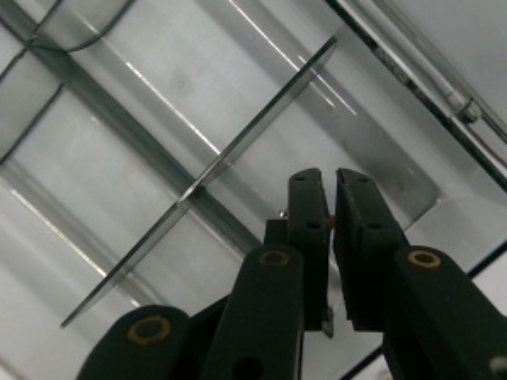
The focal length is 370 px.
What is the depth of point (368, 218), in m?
0.077
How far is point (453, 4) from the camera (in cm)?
11.2
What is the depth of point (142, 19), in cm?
11.7
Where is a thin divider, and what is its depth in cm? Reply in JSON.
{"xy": [288, 92], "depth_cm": 12.0}
